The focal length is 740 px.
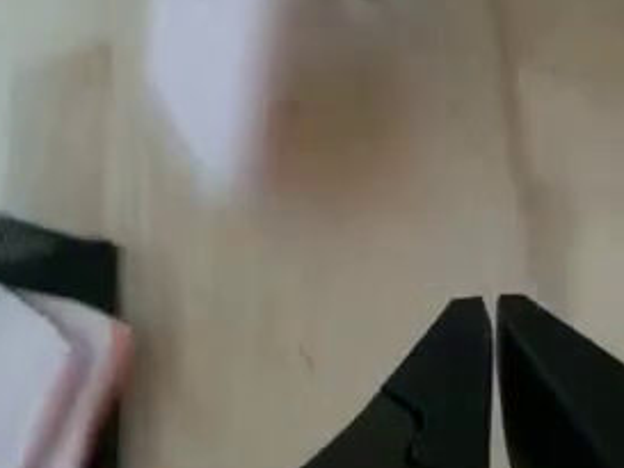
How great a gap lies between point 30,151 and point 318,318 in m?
0.137

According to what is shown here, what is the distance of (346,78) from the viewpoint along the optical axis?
8.35 inches

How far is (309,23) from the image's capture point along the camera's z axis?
223 mm

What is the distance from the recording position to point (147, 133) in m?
0.249

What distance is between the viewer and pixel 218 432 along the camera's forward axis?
0.689 ft

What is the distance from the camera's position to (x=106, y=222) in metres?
0.250

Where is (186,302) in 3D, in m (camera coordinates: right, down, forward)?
(-0.036, 0.020, 0.225)

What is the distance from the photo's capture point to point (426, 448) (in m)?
0.063

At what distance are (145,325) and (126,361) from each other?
0.012m

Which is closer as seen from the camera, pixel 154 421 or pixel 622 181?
pixel 622 181

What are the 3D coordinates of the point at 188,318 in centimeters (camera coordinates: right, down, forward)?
(-3.5, 2.4, 22.4)

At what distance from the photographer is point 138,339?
0.761ft

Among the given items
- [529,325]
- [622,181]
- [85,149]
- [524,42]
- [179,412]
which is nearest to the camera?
[529,325]

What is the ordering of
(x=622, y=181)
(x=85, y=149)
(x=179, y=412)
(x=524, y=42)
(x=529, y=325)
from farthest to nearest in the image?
(x=85, y=149) > (x=179, y=412) > (x=524, y=42) > (x=622, y=181) > (x=529, y=325)

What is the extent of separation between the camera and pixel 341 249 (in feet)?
0.660

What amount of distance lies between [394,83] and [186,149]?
0.239 ft

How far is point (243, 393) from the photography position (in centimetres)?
20.8

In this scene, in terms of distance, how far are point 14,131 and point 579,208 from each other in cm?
20.8

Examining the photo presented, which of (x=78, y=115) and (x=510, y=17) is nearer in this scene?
(x=510, y=17)

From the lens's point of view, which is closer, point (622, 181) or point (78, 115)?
point (622, 181)

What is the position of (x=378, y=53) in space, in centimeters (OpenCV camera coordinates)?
(1.9, -5.1, 20.8)

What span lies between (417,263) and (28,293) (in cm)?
12.3
